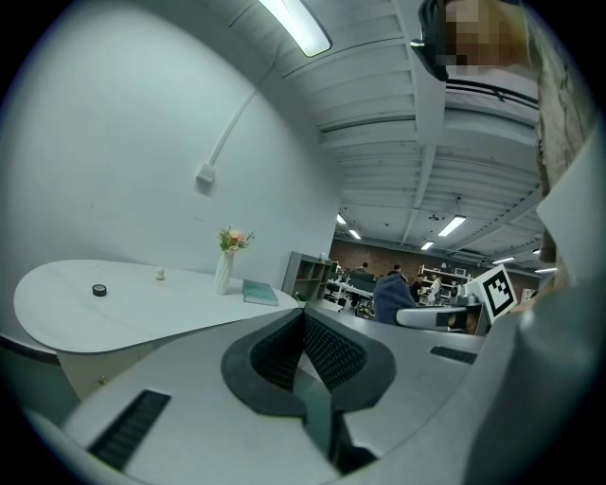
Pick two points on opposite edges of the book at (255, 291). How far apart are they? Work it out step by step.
True span: about 17.6 cm
Opposite edges: (242, 290), (277, 295)
Span in pixels = sqrt((277 - 242)^2 + (295 - 290)^2) = 35 px
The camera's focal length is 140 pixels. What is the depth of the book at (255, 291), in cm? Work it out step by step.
Distance from the camera = focal length * true span / span in pixels = 140 * 17.6 / 35 = 70.4 cm
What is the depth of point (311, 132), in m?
1.37
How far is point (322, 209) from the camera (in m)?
1.84
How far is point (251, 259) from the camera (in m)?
1.04
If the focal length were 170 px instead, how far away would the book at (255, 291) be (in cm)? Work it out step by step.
Distance from the camera = focal length * true span / span in pixels = 170 * 17.6 / 35 = 85.5 cm
